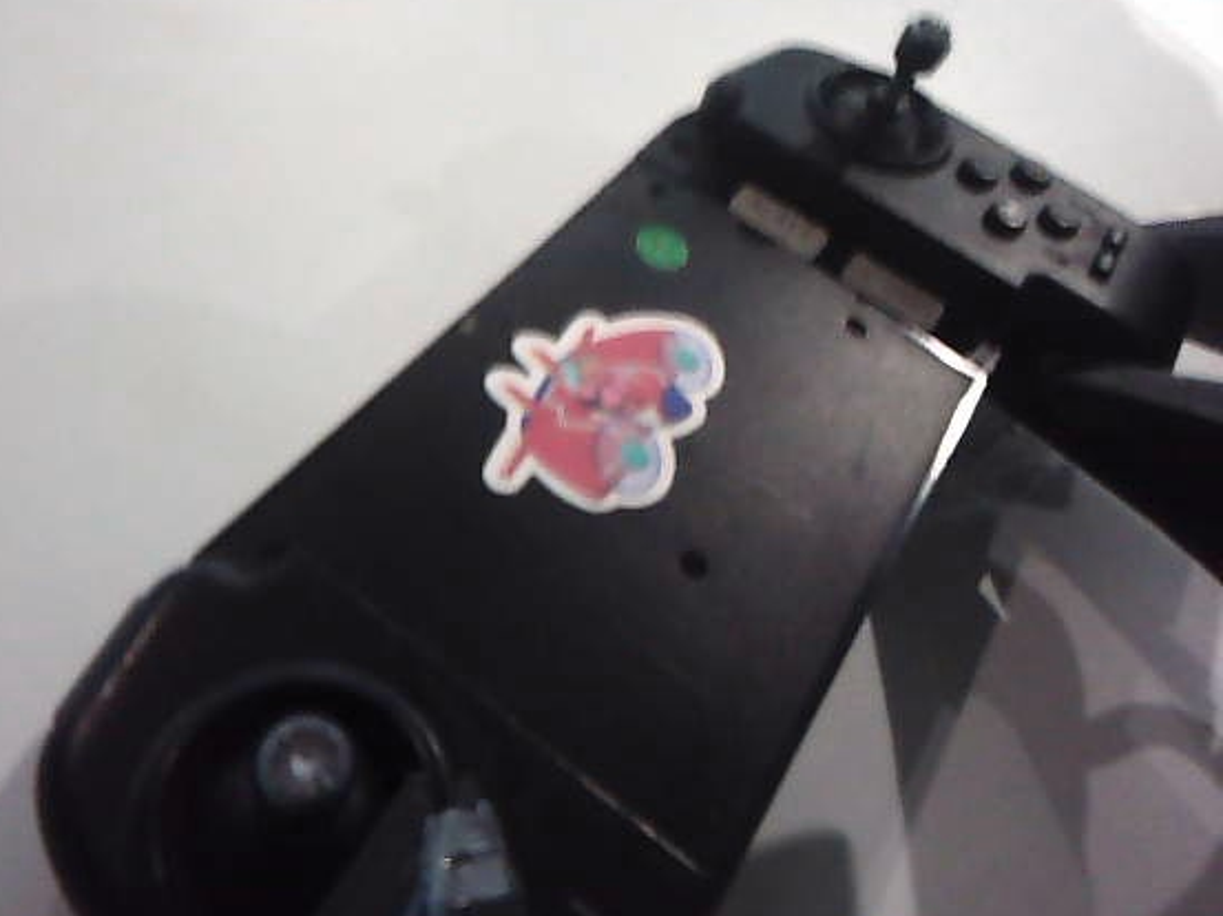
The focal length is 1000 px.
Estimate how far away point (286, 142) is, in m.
0.211
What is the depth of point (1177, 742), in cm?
20.8
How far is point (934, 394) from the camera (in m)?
0.185
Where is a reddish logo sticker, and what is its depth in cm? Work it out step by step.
Pixel: (600, 399)
Opposite edges: (507, 411), (704, 411)
Apparent span = 704 - 507 = 197 px
Actual span ≈ 3.5 cm
Distance from the camera = focal length * actual span / apparent span = 1000 * 3.5 / 197 = 17.8 cm
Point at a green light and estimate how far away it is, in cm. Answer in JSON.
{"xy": [660, 244], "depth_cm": 19.2}
